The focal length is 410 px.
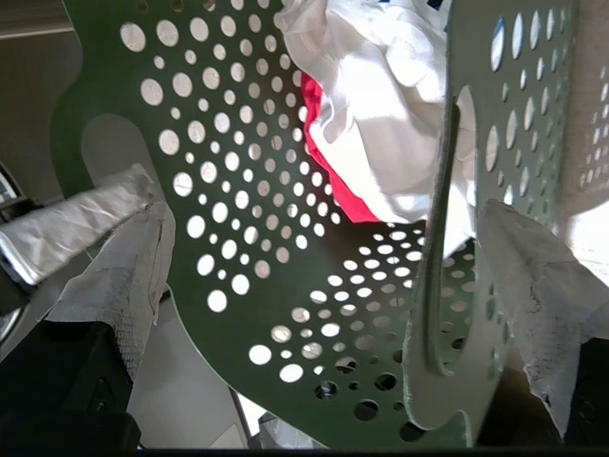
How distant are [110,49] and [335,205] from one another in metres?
0.263

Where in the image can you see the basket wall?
(519,95)

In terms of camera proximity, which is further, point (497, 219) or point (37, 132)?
point (37, 132)

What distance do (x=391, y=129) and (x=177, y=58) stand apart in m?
0.168

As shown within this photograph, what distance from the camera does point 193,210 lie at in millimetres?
268

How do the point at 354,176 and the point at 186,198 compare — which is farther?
the point at 354,176

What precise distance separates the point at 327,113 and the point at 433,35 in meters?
0.107

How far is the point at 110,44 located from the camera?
23.2 cm

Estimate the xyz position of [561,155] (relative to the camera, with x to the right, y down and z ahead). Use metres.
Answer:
(0.230, -0.065, 0.372)

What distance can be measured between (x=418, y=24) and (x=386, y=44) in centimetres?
2.5

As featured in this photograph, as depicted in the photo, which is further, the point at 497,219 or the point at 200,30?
the point at 200,30

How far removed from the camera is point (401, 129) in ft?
1.065

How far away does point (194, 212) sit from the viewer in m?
0.269

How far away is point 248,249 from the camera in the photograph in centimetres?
35.0

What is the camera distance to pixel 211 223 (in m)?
0.282

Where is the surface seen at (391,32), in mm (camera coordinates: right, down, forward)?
(63, -144, 302)

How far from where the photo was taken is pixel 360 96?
0.326 m

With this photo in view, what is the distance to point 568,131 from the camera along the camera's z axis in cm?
36.9
